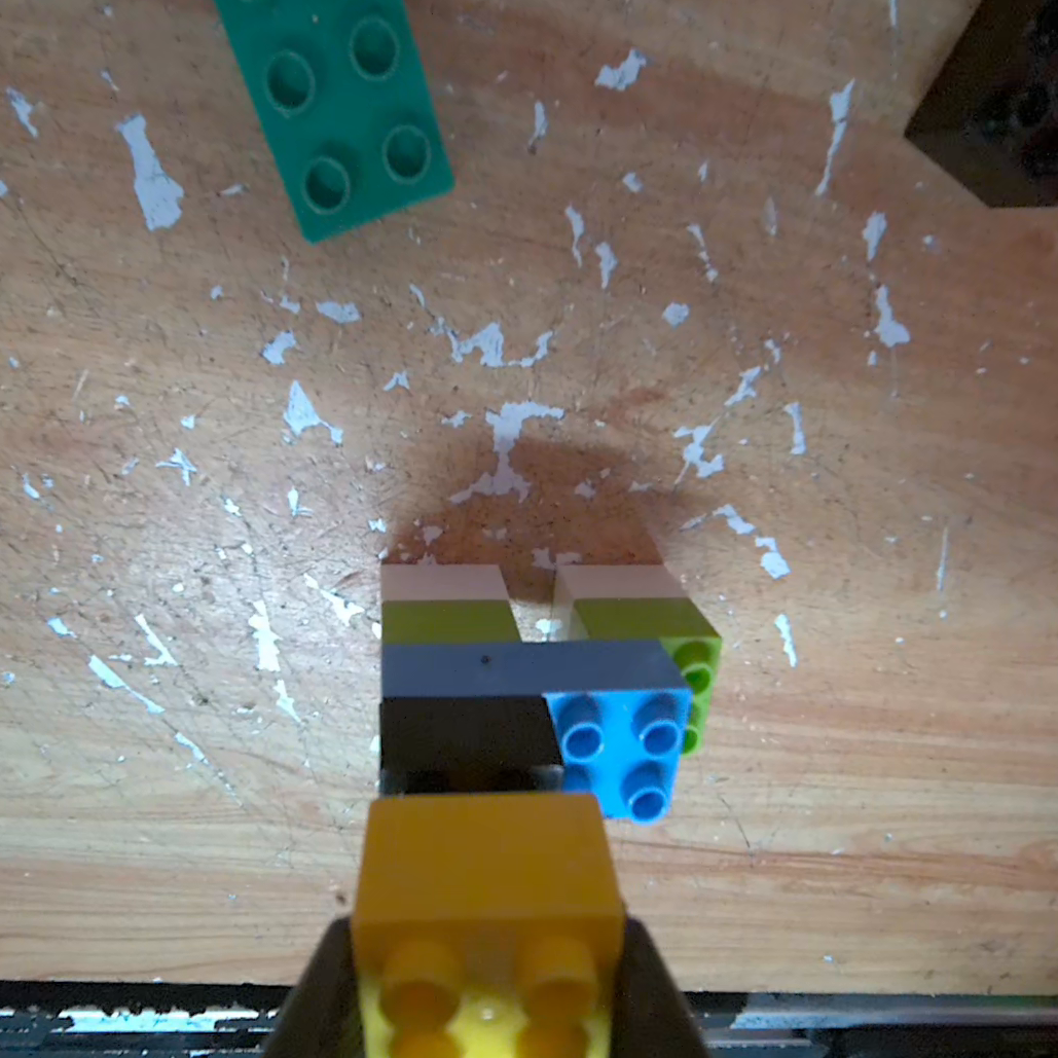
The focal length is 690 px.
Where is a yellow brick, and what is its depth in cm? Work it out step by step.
Position in the image: (485, 882)
Edges: (356, 961), (619, 955)
Size in pixels = √((619 - 356)² + (961 - 955)²) = 263 px
Physical size ≈ 3.0 cm
Distance from the camera = focal length × physical size / size in pixels = 690 × 3.0 / 263 = 7.9 cm
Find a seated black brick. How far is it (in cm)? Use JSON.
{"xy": [463, 734], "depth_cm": 11.6}
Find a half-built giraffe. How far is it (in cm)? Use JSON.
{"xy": [548, 659], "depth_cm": 14.3}
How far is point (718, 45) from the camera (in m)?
0.149
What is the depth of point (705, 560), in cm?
19.7
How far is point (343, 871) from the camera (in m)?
0.224
